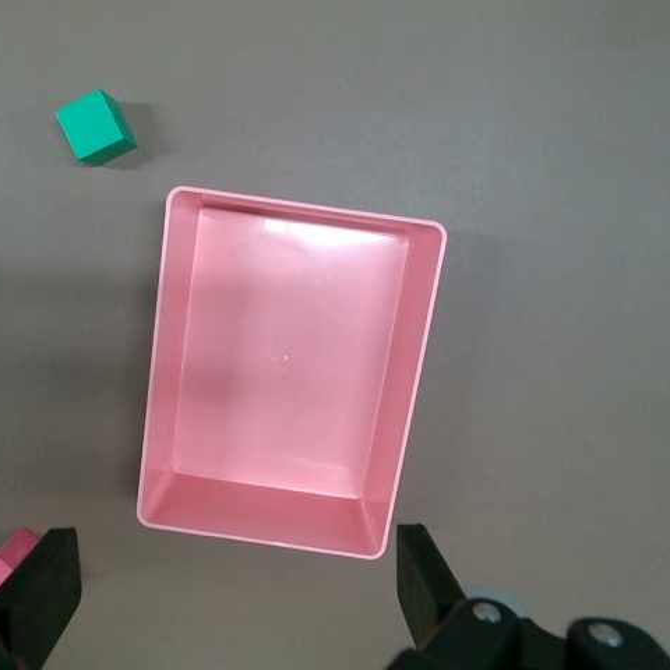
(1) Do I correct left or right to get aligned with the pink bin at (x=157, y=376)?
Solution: left
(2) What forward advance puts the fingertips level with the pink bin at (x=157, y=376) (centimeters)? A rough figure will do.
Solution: 34 cm
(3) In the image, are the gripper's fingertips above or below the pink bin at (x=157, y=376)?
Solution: below
